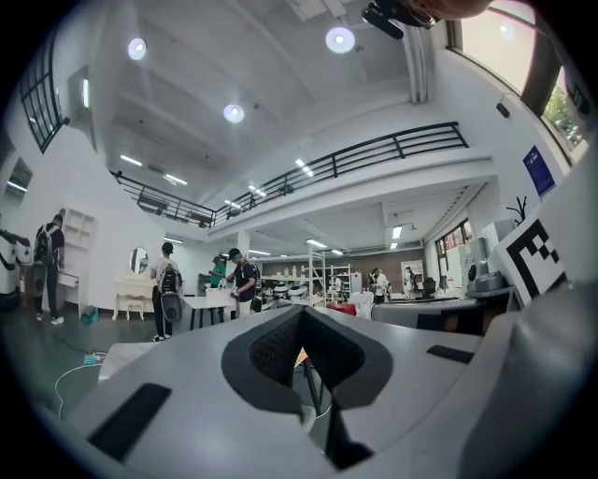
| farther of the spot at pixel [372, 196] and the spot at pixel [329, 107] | the spot at pixel [329, 107] |
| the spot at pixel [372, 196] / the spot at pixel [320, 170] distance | 1.49 m |
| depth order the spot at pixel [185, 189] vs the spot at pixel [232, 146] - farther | the spot at pixel [185, 189] |
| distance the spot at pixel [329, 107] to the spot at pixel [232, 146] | 3.57 m |
